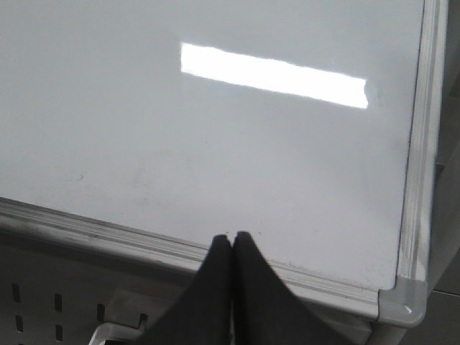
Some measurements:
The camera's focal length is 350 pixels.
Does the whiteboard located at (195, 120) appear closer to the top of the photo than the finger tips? Yes
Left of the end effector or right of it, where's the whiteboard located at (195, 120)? Left
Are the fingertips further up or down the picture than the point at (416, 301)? Up
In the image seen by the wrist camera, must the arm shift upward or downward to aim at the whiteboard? Up
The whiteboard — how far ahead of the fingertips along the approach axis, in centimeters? Approx. 15.2 centimetres
